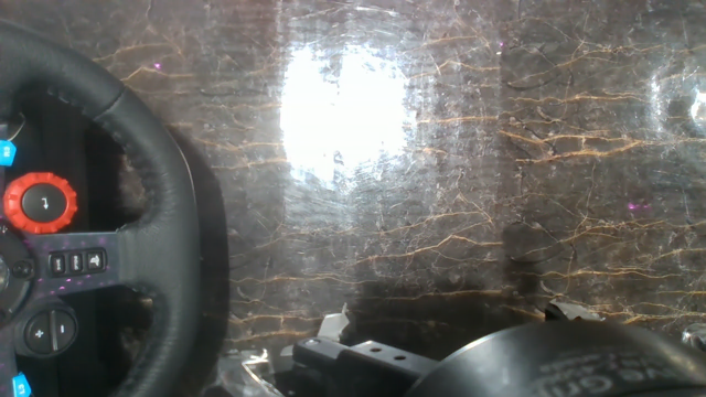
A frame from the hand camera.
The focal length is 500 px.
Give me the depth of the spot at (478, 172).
Around 16.8 inches
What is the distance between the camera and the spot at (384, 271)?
Around 16.8 inches
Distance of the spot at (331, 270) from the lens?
Around 16.8 inches
